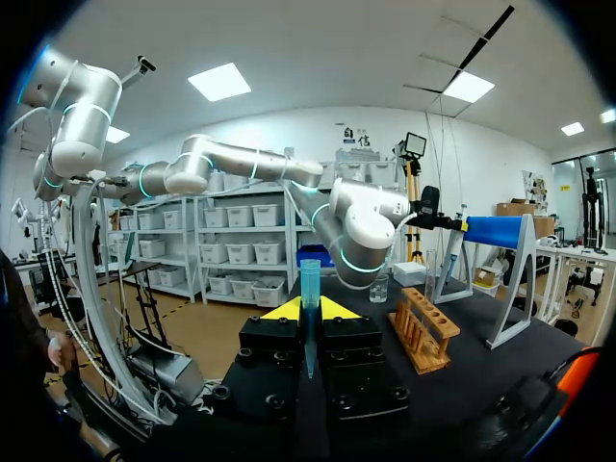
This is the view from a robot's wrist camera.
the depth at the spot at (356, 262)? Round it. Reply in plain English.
Maybe 0.4m.
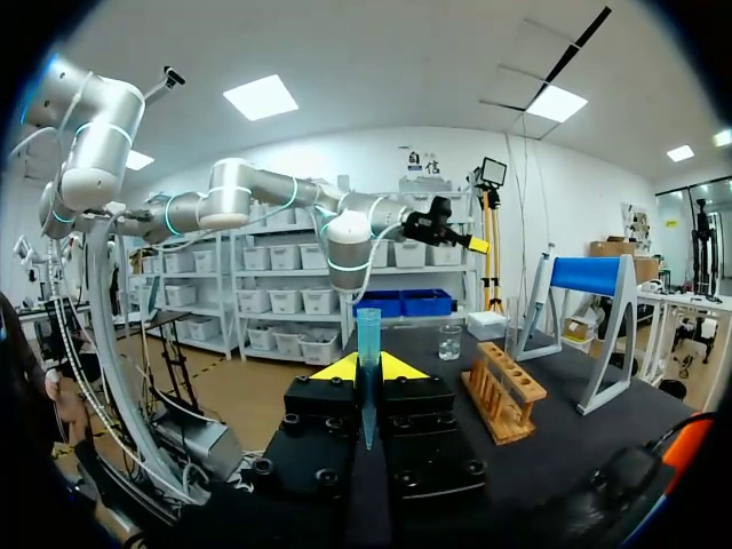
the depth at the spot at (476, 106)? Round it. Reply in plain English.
Maybe 2.0m.
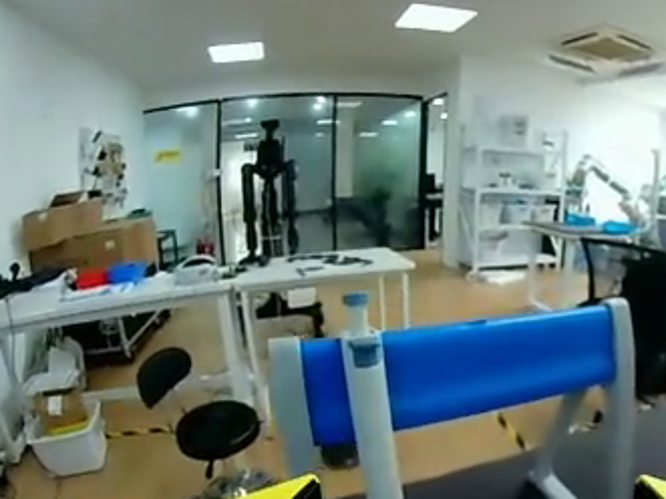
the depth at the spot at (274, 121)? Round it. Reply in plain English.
Maybe 3.2m.
